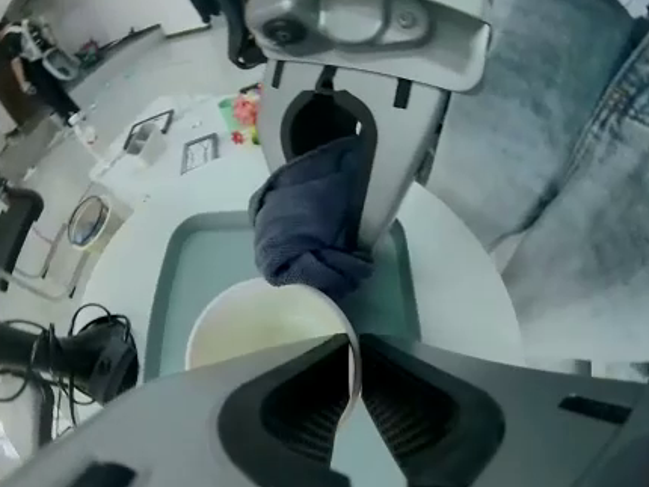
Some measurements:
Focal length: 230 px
Operator: How wide should I open the fingers to get around the cloth at (x=302, y=211) in millimeters? Tell me briefly.
Robot: The physical width of the cloth at (x=302, y=211) comes out to 55 millimeters.
Operator: How far does the camera sit from the cloth at (x=302, y=211) in millimeters? Tell me briefly.
Robot: The depth of the cloth at (x=302, y=211) is 113 millimeters.
